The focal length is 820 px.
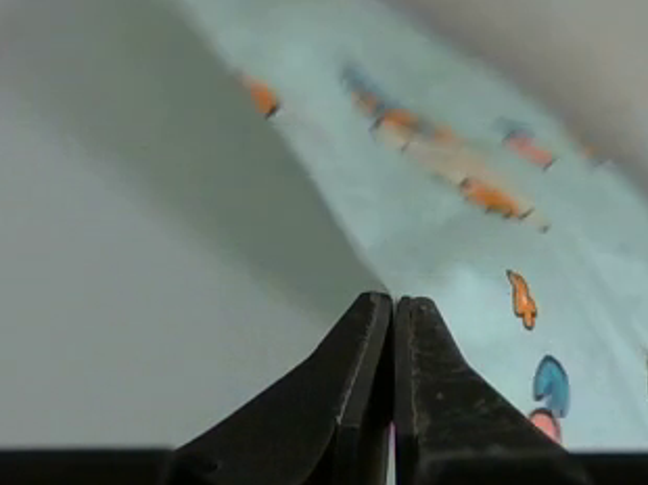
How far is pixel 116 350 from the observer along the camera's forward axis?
38.7 cm

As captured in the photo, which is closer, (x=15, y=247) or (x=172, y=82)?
(x=15, y=247)

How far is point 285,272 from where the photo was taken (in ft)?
1.468

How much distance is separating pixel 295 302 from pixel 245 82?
4.83 inches

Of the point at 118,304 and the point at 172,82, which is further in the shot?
the point at 172,82

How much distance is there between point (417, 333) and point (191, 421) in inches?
11.85

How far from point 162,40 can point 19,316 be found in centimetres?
15.6

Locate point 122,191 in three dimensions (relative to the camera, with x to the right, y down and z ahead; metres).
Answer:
(-0.094, -0.025, 0.401)

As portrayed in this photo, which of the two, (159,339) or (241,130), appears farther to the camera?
(241,130)

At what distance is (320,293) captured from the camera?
458mm

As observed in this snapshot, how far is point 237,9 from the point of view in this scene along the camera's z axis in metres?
0.460

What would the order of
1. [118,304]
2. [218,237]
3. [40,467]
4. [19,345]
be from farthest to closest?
[218,237] > [118,304] > [19,345] > [40,467]

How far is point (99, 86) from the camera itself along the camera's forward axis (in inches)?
15.91

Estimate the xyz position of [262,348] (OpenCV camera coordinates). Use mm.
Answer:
(-31, 54, 431)

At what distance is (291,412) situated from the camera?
92 mm

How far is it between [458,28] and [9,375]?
36.9 centimetres

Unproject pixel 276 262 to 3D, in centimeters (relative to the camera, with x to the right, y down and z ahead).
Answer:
(-2.4, 1.0, 44.5)

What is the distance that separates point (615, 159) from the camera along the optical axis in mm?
666

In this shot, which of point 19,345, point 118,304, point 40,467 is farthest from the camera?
point 118,304

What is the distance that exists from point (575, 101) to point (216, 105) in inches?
11.96

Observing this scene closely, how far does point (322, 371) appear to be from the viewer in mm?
106

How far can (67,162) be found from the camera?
389 mm
